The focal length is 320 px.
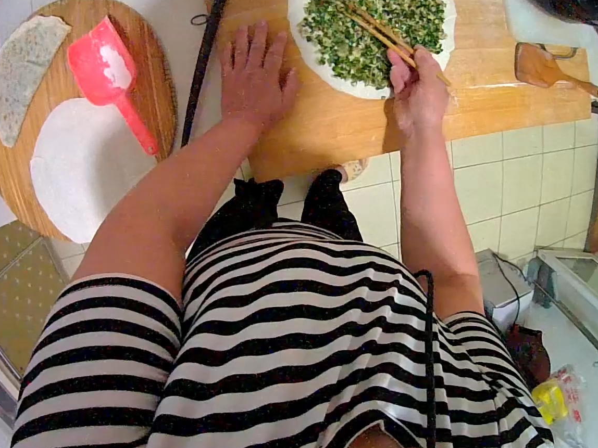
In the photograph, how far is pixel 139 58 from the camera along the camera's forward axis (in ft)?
1.27

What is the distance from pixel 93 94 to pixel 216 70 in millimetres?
199

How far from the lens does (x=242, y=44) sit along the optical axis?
38.4cm

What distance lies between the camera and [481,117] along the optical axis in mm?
460

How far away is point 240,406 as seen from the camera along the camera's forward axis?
140 mm

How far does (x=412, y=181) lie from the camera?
1.291ft

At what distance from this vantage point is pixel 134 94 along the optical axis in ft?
1.31

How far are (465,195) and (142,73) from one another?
1.38 metres

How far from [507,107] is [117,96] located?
0.64 m

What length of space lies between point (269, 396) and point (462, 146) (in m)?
1.36

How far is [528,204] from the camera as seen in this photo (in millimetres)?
1385

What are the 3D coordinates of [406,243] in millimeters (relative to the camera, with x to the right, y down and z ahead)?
(140, 25, 404)

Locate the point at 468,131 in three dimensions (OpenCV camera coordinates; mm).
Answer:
(287, -158, 474)

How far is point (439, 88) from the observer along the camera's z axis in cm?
36.8

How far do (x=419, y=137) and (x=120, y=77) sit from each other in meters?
0.43

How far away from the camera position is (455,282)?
359 millimetres

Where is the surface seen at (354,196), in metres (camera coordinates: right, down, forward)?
(0.180, -0.092, 1.044)
